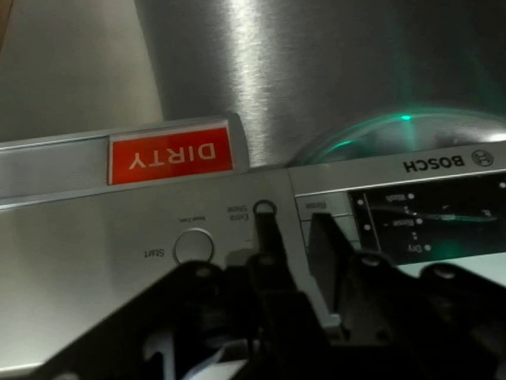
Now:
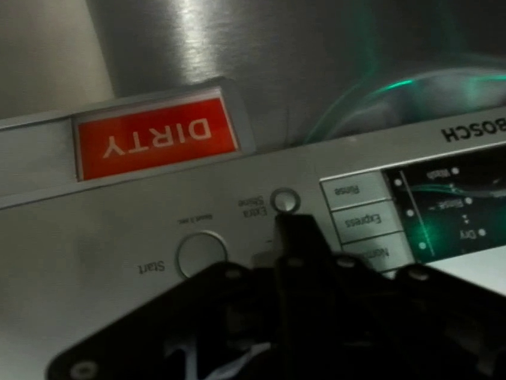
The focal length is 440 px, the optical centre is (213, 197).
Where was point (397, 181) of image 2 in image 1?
[360, 201]
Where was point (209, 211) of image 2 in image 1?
[204, 214]
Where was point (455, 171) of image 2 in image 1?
[410, 196]
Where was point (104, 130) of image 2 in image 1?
[132, 147]
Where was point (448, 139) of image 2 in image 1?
[407, 170]
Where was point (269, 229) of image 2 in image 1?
[249, 231]
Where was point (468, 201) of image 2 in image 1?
[419, 221]
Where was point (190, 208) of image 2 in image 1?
[189, 211]
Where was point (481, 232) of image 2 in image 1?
[427, 247]
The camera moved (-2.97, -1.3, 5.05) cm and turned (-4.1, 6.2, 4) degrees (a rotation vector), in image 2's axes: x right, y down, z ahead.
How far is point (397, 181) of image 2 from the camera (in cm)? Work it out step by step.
In image 1: (360, 201)
Lens distortion: small
With the camera's turn undone = (360, 201) rotated by (4.1, -6.2, -4) degrees = (308, 161)
Disparity in x = 308 - 397 = -89 px
Pixels from centre = 308 - 213 = 95 px
Depth = (focal length * move right - pixels from centre * move ahead) / disparity = (440 * (-2.97) - 95 * 5.05) / (-89) = (-1306.8 - 479.75) / (-89) = -1786.55 / (-89) = 20.1 cm
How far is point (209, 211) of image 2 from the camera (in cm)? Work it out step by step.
In image 1: (204, 214)
Lens distortion: small
With the camera's turn undone = (204, 214) rotated by (4.1, -6.2, -4) degrees = (156, 185)
Disparity in x = 156 - 209 = -53 px
Pixels from centre = 156 - 213 = -57 px
Depth = (focal length * move right - pixels from centre * move ahead) / disparity = (440 * (-2.97) - (-57) * 5.05) / (-53) = (-1306.8 - (-287.85)) / (-53) = -1018.95 / (-53) = 19.2 cm
